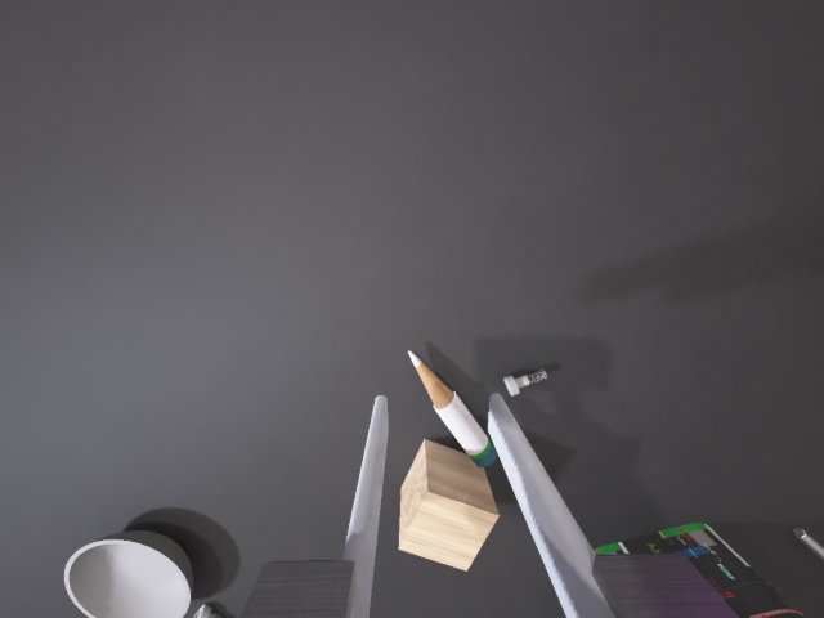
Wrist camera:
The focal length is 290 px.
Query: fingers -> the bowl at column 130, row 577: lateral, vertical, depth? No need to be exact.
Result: 21 centimeters to the left, 18 centimeters down, 7 centimeters forward
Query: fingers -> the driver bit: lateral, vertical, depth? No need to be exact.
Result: 27 centimeters to the right, 15 centimeters down, 6 centimeters forward
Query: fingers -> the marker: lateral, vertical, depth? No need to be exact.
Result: 2 centimeters to the right, 4 centimeters down, 6 centimeters forward
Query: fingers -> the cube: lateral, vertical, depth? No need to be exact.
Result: 1 centimeter to the right, 8 centimeters down, 3 centimeters forward
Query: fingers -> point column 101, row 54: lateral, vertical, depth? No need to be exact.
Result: 16 centimeters to the left, 15 centimeters up, 8 centimeters forward
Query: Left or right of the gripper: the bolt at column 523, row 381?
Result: Right
